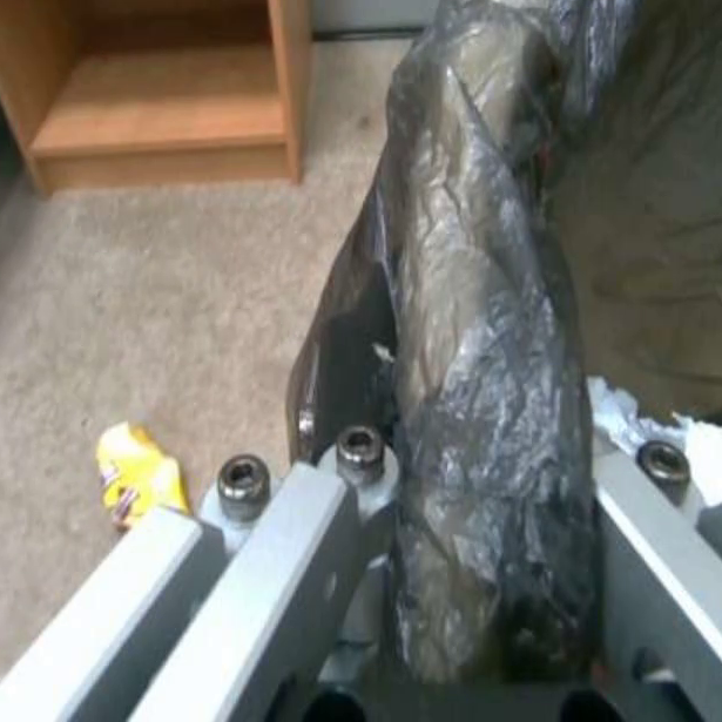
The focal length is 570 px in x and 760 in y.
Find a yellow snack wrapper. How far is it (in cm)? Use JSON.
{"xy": [141, 477], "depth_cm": 56.9}
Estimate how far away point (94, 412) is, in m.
0.65
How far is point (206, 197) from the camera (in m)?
0.84
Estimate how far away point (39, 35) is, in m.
0.84
